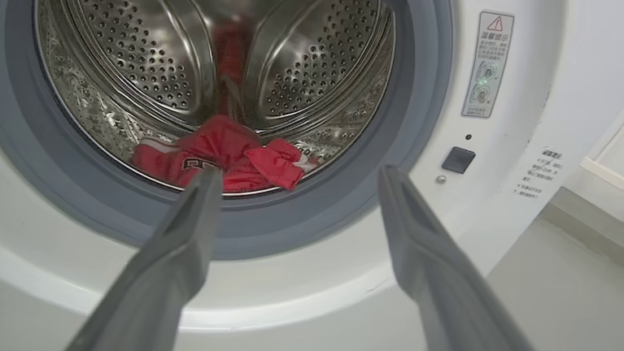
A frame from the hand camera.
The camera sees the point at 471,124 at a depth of 33.2 cm.
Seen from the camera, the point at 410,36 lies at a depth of 29.4 cm.
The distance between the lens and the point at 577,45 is 28.0 cm.
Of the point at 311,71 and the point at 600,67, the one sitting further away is the point at 311,71.
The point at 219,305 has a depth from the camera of 41.9 cm.
